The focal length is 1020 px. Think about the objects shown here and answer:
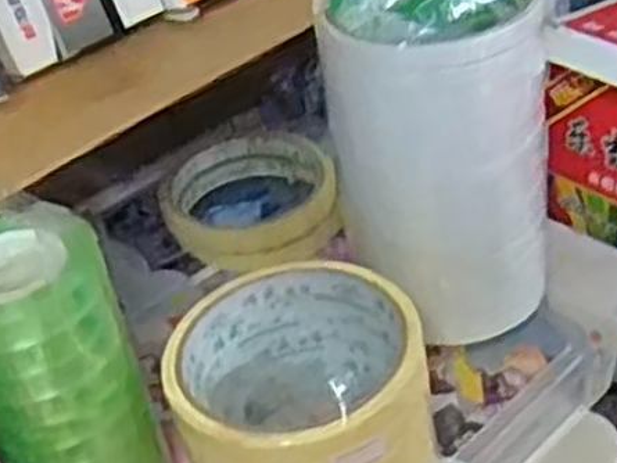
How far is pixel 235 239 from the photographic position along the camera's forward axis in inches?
19.21

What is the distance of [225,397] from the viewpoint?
15.87 inches

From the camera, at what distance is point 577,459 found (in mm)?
425

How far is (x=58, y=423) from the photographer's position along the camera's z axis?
0.357m

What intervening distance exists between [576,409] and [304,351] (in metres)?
0.130

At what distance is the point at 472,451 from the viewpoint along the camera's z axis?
0.393 meters

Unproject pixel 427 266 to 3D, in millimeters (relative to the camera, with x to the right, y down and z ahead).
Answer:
(50, 15, 425)

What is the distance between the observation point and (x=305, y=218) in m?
0.488

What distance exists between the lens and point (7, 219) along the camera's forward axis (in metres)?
0.343

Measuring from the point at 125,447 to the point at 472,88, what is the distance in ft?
0.592

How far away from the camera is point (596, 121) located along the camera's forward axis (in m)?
0.469

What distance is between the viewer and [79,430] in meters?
0.360

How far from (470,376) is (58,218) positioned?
0.180 meters

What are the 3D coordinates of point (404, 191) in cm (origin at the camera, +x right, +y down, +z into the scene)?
(3.8, -1.6, 40.6)

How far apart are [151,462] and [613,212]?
0.819ft

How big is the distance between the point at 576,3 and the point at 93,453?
33.6 centimetres

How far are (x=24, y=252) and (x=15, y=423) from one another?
59 millimetres

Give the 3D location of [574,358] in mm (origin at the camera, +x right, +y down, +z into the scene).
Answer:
(117, 56, 441)
